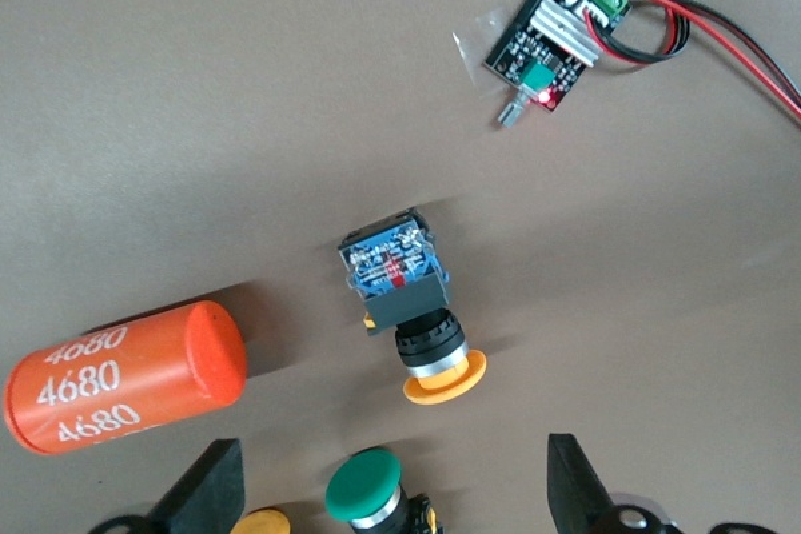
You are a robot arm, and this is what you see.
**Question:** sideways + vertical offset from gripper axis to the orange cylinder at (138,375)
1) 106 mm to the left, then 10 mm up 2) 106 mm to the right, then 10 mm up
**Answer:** 1

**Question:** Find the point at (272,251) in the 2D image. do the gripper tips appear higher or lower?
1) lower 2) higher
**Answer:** 1

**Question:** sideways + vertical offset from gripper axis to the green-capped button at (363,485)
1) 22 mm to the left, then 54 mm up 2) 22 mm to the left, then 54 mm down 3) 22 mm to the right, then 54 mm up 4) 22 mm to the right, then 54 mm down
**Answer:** 2

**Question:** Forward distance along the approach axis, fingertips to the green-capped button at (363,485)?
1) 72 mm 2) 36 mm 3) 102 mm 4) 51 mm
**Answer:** 1

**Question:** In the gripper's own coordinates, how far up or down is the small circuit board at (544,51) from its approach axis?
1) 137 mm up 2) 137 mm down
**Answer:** 1

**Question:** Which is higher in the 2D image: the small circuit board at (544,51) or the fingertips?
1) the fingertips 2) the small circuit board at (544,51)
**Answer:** 2

